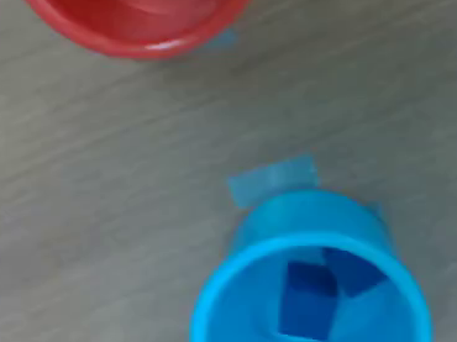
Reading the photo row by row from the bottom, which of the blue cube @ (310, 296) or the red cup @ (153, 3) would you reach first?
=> the blue cube
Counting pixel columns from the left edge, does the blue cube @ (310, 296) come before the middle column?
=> no
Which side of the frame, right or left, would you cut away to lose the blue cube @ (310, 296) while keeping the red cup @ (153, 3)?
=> right
